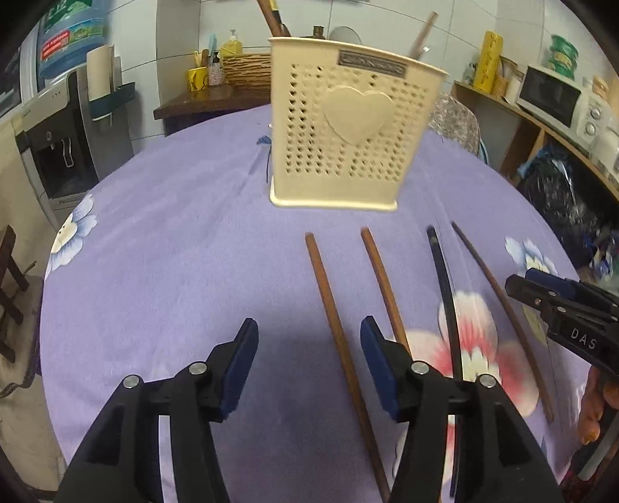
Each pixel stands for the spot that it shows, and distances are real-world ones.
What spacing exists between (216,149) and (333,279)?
0.256 meters

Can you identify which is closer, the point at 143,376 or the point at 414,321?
the point at 143,376

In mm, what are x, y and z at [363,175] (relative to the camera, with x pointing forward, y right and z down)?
(211, 49, -70)

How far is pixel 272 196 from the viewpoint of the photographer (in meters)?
0.232

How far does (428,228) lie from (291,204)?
0.459 ft

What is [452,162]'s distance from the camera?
373mm

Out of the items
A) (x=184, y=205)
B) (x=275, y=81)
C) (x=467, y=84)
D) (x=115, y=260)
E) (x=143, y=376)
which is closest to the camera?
(x=143, y=376)

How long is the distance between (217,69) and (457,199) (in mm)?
1000

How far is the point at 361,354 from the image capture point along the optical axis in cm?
13.9

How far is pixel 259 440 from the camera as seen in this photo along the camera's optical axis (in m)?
0.097

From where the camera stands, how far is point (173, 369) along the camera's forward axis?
0.383 feet

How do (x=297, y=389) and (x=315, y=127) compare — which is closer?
(x=297, y=389)

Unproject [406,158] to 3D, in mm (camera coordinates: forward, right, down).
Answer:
(197, 89, -86)

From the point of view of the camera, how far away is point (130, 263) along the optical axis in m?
0.163

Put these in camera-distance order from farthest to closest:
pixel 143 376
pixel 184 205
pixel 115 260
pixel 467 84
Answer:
pixel 467 84 → pixel 184 205 → pixel 115 260 → pixel 143 376

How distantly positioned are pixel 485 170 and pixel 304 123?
446 mm

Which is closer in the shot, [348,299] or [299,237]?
[348,299]

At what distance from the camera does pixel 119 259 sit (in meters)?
0.165

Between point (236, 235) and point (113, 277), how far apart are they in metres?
0.117

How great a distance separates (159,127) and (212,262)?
82.7 cm

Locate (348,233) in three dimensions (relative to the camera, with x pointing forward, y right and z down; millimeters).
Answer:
(211, 35, -16)

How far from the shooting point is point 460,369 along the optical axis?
13.0 cm

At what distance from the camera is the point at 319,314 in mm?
155
